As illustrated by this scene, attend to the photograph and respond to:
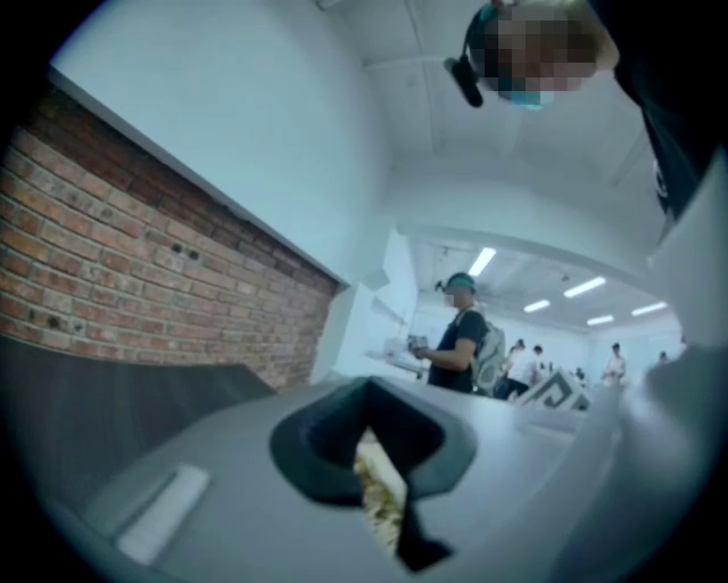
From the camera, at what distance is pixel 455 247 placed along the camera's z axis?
3.064 m

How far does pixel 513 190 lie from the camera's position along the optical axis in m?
1.182

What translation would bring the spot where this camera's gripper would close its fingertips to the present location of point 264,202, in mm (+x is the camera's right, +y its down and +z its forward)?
(-398, -406, 453)

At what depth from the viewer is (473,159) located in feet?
4.509

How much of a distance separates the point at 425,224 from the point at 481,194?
0.635 meters

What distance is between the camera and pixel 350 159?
0.979 metres

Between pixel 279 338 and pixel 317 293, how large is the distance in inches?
16.06

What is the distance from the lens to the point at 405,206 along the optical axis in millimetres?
1478

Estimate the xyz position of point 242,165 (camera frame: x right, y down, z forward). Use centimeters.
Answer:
(-42.4, -44.1, 43.8)

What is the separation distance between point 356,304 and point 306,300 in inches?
16.87

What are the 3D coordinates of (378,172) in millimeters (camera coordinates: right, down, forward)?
(109, -1092, 1368)

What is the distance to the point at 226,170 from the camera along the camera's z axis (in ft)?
1.303

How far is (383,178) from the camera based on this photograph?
1507 millimetres

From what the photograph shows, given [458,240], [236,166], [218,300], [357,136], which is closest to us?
[236,166]

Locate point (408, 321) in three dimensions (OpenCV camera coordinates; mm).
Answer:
(1042, 684, 4100)

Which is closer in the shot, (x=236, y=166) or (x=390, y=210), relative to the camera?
(x=236, y=166)

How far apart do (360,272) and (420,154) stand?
1545 mm

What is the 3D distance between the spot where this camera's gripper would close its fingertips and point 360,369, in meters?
1.298

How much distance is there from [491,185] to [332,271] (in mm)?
1669

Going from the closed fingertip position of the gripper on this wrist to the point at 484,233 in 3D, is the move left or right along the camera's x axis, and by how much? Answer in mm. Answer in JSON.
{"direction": "right", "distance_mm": 971}

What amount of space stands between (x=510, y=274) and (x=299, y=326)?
14.769 ft

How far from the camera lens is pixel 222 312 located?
0.603 m

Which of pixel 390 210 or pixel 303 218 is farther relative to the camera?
pixel 390 210

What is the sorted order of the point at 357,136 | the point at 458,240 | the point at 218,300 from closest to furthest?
the point at 218,300
the point at 357,136
the point at 458,240

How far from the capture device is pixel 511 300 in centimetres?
446.8

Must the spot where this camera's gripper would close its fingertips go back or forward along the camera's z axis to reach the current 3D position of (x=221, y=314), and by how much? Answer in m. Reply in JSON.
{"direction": "forward", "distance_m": 0.489}

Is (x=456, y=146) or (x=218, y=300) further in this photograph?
(x=456, y=146)
